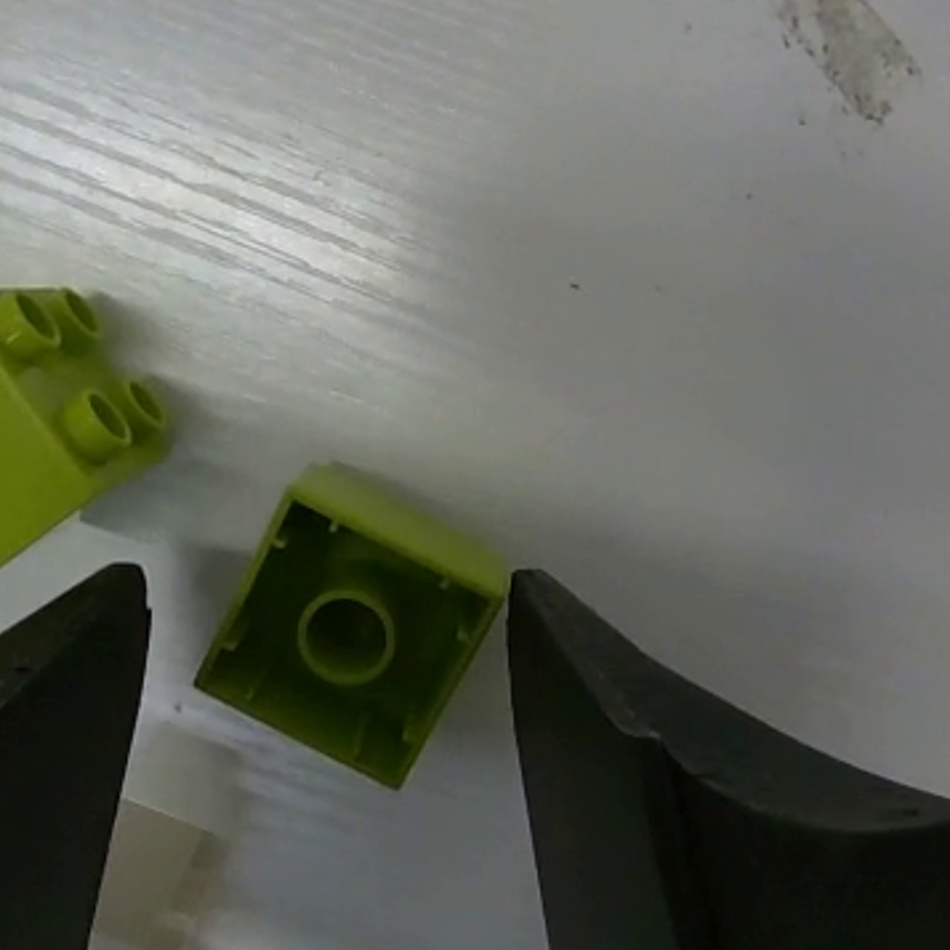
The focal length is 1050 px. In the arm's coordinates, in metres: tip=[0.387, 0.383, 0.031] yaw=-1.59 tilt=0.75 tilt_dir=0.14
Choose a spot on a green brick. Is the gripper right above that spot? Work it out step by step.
Green brick: pixel (360, 613)
Where the gripper would land: (323, 592)
Error right in the image ≈ 0.006 m
Error up in the image ≈ -0.002 m
Image right, in the arm's axes = (cos(yaw), sin(yaw)) = (cos(-1.59), sin(-1.59)) = (-0.019, -1.000)
Image up, in the arm's axes = (-sin(yaw), cos(yaw)) = (1.000, -0.019)
Move = error right × image right + error up × image up = 0.006 × (-0.019, -1.000) + (-0.002) × (1.000, -0.019) = (-0.002, -0.006) m
New position = tip + move = (0.387, 0.383) + (-0.002, -0.006) = (0.385, 0.377) m
Length of the move = √((-0.002)² + (-0.006)²) = 0.006 m
Lined up (within 0.02 m)? 0.006 < 0.02, so yes
